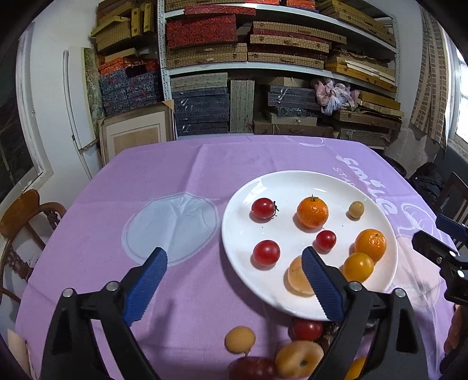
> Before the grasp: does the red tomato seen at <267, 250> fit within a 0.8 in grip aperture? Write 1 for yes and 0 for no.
0
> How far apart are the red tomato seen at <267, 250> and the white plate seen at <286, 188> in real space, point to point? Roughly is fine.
Straight line: 6 in.
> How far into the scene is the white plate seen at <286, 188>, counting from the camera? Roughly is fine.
Around 12 in.
